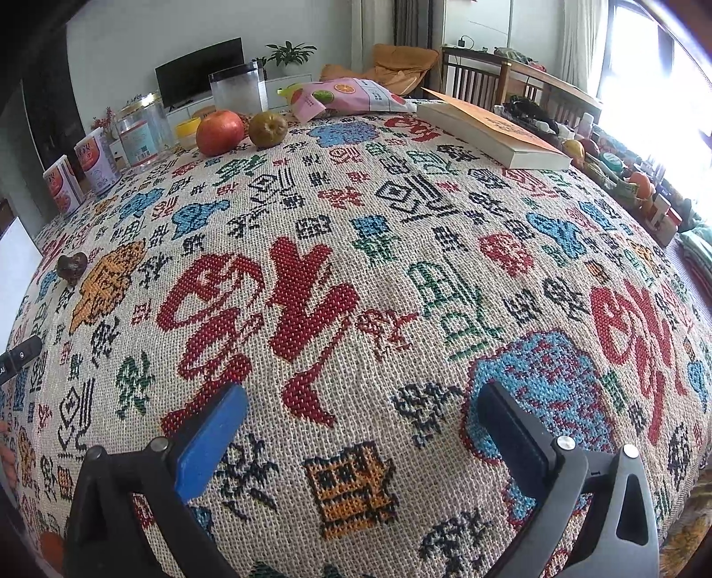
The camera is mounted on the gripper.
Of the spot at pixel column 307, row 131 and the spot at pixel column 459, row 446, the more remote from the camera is the spot at pixel column 307, row 131.
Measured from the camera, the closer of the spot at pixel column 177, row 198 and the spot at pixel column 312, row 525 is the spot at pixel column 312, row 525.
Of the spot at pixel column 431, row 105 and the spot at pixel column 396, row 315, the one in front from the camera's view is the spot at pixel column 396, row 315.
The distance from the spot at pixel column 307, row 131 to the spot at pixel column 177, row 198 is 19.1 centimetres.
